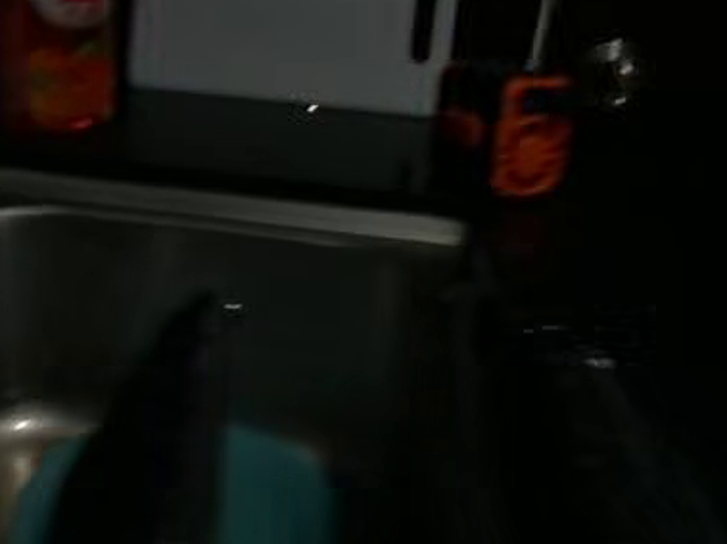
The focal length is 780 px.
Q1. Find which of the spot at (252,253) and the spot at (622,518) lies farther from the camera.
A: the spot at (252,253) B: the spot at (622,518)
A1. A: the spot at (252,253)

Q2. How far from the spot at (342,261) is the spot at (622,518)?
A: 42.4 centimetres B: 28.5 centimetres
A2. A: 42.4 centimetres

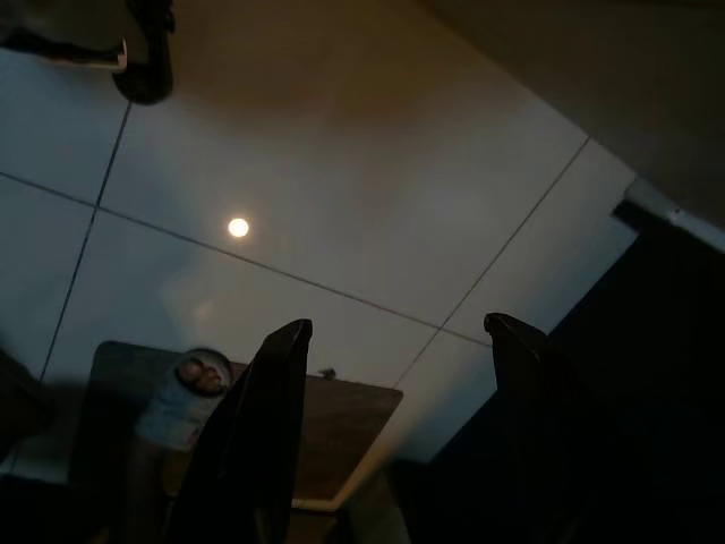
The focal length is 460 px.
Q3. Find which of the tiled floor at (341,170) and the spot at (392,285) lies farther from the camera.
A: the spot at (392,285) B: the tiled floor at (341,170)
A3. A: the spot at (392,285)

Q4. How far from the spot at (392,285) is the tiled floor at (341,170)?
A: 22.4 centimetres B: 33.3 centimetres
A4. A: 22.4 centimetres

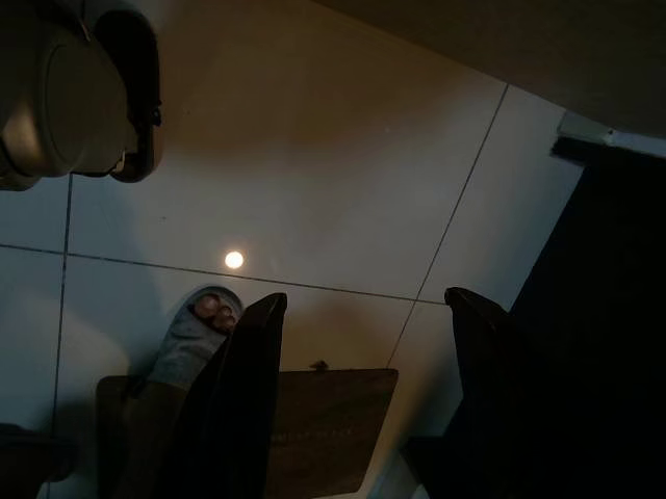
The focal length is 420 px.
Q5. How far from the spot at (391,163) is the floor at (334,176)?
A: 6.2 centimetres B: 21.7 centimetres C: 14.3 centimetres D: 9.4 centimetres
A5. D: 9.4 centimetres

